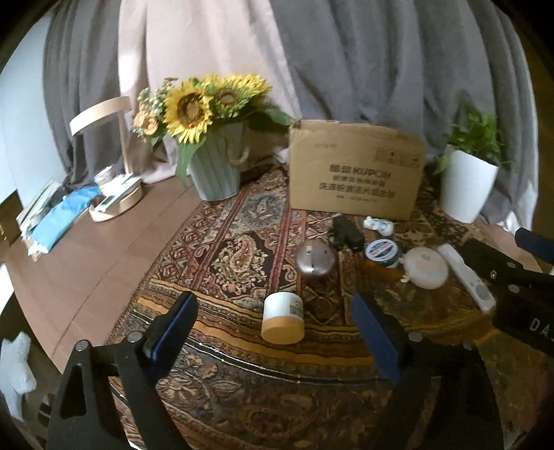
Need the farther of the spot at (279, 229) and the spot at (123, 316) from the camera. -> In terms of distance to the camera, between the spot at (279, 229) and the spot at (123, 316) the larger belongs to the spot at (279, 229).
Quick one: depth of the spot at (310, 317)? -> Along the camera's viewing axis, the spot at (310, 317) is 0.214 m out.
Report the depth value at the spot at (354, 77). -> The z-distance from the camera to the spot at (354, 77) is 0.356 m.
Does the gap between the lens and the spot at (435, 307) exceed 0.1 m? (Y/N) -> Y.
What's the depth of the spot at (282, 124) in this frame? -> In camera coordinates, the spot at (282, 124) has a depth of 0.417 m.
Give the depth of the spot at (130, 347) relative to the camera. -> As far as I can tell, the spot at (130, 347) is 0.060 m from the camera.
